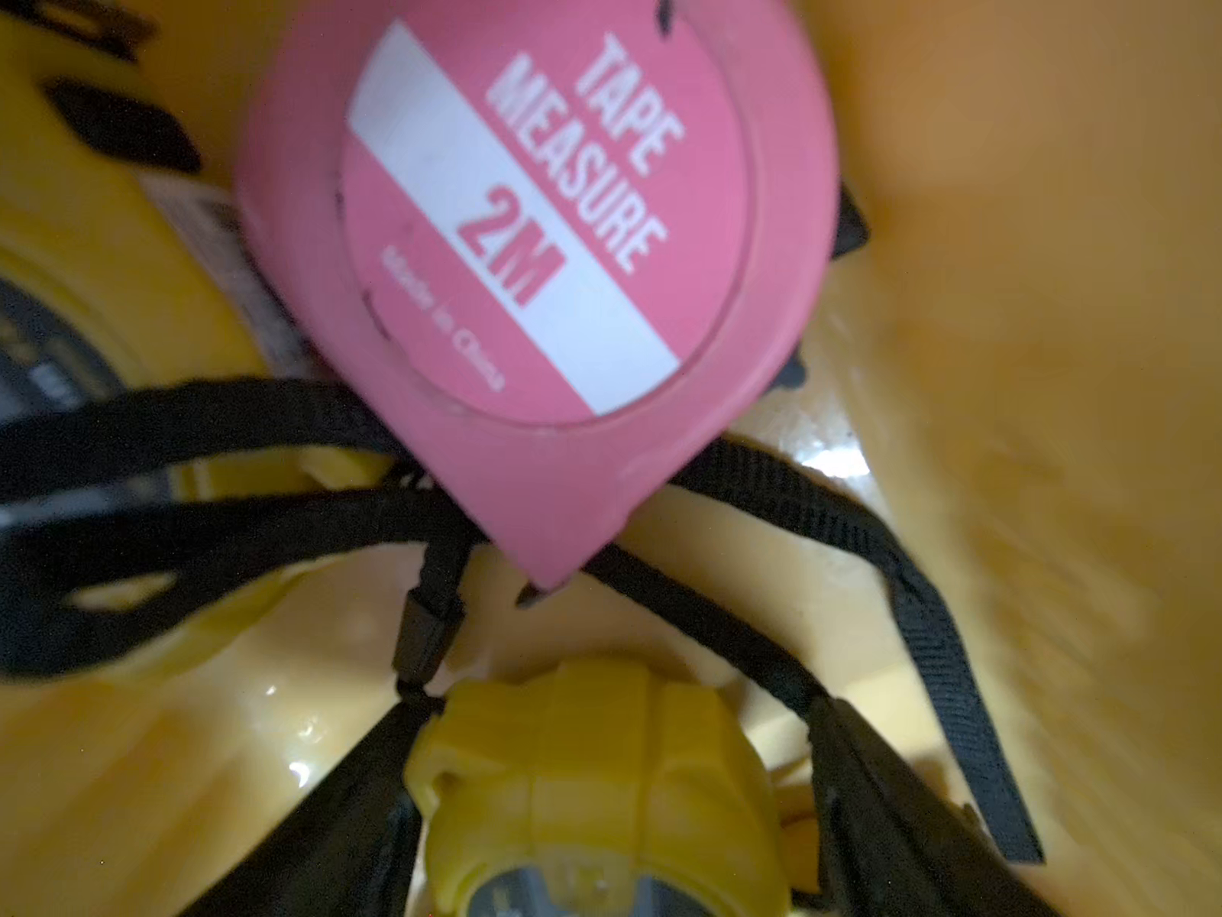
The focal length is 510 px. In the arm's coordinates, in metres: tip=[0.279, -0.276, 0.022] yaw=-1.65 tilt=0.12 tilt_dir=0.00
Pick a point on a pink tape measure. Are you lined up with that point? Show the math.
Pink tape measure: pixel (539, 186)
Where the gripper would land: (611, 733)
Offset right in the picture ≈ -0.007 m
Offset up in the picture ≈ 0.085 m
Picture right, in the arm's axes = (cos(yaw), sin(yaw)) = (cos(-1.65), sin(-1.65)) = (-0.079, -0.997)
Picture up, in the arm's axes = (-sin(yaw), cos(yaw)) = (0.997, -0.079)
Move = offset right · picture right + offset up · picture up = -0.007 · (-0.079, -0.997) + 0.085 · (0.997, -0.079) = (0.085, 0.000) m
Goal = tip + move = (0.279, -0.276) + (0.085, 0.000) = (0.364, -0.276) m
Distance to move = √(0.085² + 0.000²) = 0.085 m
Lined up (within 0.02 m)? 0.085 ≥ 0.02, so no
